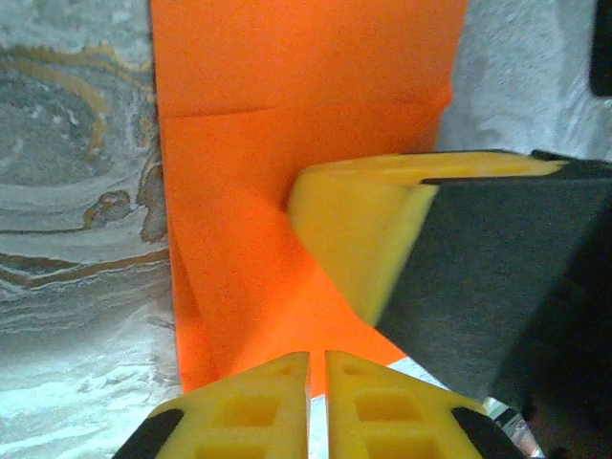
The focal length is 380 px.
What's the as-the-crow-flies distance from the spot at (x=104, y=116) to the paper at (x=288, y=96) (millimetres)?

42

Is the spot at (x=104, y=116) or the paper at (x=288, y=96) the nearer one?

spot at (x=104, y=116)

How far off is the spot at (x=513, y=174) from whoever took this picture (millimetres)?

79

